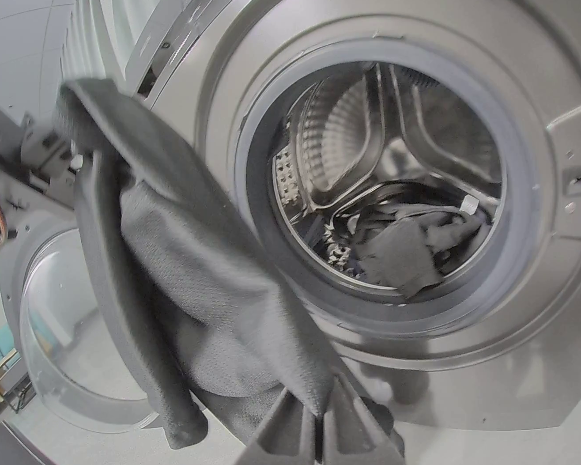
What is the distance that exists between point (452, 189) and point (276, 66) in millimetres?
394

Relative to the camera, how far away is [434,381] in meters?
0.249

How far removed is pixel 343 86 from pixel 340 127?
9.0 centimetres

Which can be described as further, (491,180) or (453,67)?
(491,180)

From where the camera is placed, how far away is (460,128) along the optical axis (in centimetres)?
33.7

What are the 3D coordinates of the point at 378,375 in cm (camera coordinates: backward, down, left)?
(-30.8, 22.8, -13.7)

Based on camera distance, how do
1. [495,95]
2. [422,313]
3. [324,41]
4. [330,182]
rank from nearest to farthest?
1. [495,95]
2. [324,41]
3. [422,313]
4. [330,182]

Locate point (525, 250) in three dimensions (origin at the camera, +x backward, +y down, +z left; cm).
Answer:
(-13.3, 1.3, -19.5)

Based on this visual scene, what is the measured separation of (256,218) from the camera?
30.8 centimetres

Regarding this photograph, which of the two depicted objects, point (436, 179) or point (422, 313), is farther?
point (436, 179)

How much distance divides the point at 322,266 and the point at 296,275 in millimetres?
58

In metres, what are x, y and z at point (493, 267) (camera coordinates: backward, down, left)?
(-0.164, 0.031, -0.188)

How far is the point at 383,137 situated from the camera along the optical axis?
408 mm

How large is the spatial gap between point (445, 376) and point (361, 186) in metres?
0.400

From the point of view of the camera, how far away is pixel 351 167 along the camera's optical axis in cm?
49.2

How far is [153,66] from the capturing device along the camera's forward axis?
255mm

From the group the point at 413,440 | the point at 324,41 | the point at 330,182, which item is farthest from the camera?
the point at 330,182

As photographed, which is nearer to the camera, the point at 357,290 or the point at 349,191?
the point at 357,290

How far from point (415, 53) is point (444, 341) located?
29.3 cm

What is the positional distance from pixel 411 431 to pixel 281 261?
0.444 m

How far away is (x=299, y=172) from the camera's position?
1.927ft

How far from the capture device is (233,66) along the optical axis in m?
0.215

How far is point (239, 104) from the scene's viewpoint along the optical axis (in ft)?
0.773
